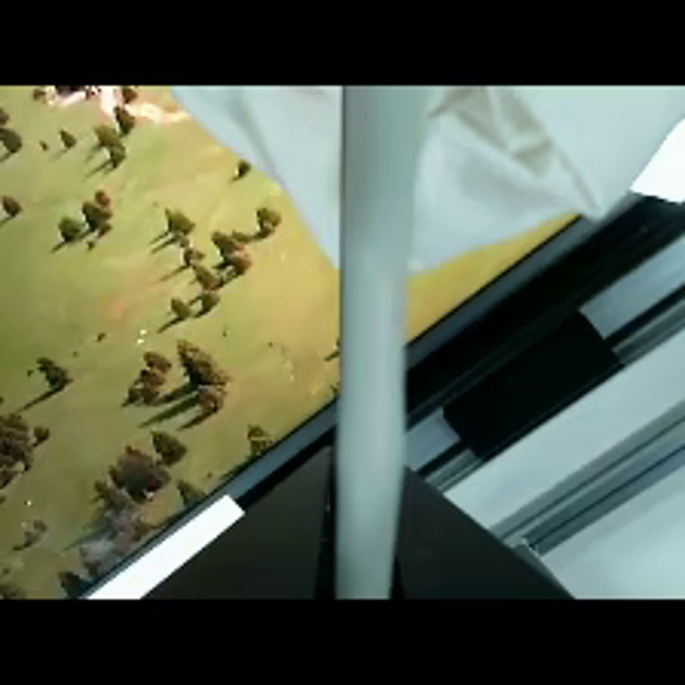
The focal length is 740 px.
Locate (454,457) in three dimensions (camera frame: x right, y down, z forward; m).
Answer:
(0.083, 0.064, 0.453)

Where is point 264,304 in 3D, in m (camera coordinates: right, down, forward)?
(-0.031, -0.028, 0.415)

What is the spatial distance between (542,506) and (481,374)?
0.093m

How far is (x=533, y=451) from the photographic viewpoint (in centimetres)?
44.5

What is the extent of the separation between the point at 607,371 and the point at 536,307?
56 millimetres

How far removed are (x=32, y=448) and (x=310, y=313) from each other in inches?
7.46

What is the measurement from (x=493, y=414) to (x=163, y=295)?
0.678 feet

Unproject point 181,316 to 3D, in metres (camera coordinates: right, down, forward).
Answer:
(-0.078, -0.021, 0.418)

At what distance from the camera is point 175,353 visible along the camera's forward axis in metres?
0.426

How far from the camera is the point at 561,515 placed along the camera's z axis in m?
0.451

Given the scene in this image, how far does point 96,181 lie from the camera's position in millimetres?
387

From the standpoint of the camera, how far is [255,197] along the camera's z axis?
0.393 meters

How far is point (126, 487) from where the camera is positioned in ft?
1.503

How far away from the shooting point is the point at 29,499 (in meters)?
0.461

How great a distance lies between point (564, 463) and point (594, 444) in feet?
0.069

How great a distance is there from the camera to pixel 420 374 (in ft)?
1.459

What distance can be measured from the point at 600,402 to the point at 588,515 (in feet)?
0.235

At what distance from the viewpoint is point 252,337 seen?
0.423m
